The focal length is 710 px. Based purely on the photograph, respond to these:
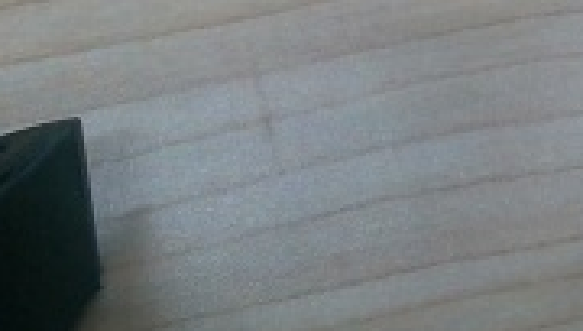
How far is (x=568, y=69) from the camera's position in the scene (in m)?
0.11

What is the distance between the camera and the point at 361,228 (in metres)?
0.10

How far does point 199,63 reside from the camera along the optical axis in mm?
115

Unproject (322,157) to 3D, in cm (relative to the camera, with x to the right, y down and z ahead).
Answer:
(0.5, -0.1, 10.7)

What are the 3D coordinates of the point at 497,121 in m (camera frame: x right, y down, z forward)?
(0.032, -0.007, 0.106)

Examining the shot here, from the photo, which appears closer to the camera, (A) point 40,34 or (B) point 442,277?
(B) point 442,277

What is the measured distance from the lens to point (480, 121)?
10.6cm

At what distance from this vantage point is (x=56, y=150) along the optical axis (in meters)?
0.08

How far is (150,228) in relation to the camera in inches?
4.17

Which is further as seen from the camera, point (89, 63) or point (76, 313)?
point (89, 63)

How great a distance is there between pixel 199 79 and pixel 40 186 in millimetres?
41

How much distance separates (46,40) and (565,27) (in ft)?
0.28

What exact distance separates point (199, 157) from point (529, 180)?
0.05 m

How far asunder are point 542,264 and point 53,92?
3.13 inches

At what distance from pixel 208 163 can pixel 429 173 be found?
1.31 inches

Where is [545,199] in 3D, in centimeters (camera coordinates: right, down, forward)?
(3.8, 0.5, 10.1)

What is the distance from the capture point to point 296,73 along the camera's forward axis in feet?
0.37

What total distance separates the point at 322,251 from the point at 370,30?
3.7 centimetres

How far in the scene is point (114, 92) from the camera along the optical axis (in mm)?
115

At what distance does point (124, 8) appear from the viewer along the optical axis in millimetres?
120
